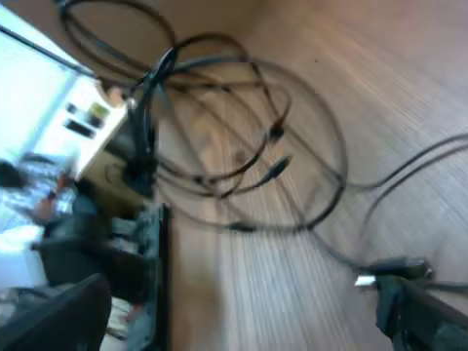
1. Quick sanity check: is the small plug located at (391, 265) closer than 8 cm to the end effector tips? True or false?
false
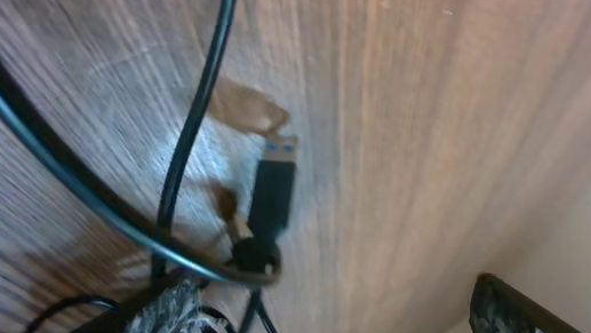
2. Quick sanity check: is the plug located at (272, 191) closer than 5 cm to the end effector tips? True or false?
false
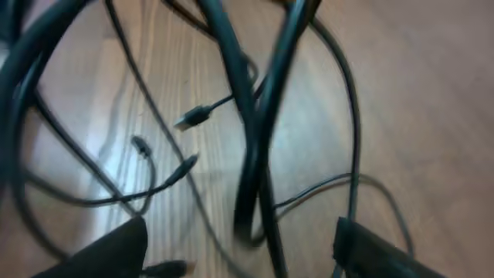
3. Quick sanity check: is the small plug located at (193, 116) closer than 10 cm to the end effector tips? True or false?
false
